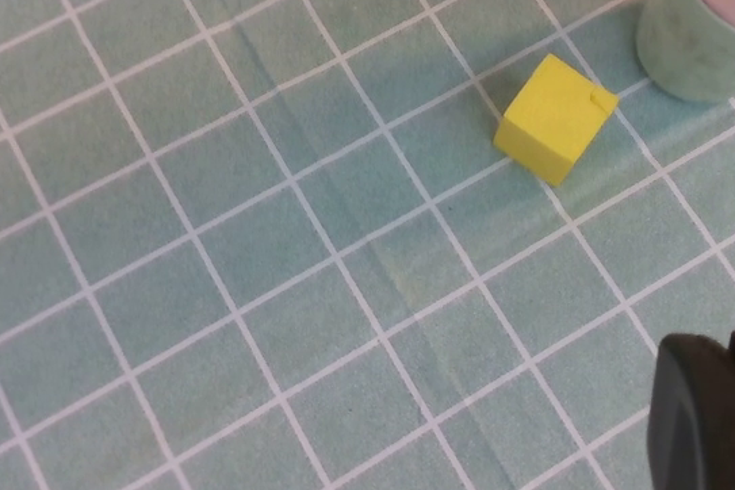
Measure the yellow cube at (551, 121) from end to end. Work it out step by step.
Actual size: about 4.6 cm
Endpoints: (522, 164), (583, 77)
Size in the image = sqrt((583 - 522)^2 + (164 - 77)^2) = 106 px
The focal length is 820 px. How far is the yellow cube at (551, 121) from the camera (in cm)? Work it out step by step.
Distance = focal length * actual size / size in the image = 820 * 4.6 / 106 = 35.6 cm
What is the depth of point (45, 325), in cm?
33.9
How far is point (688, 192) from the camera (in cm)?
36.3
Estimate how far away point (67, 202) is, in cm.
35.3
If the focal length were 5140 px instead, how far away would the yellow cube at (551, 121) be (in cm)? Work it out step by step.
Distance = focal length * actual size / size in the image = 5140 * 4.6 / 106 = 223.1 cm
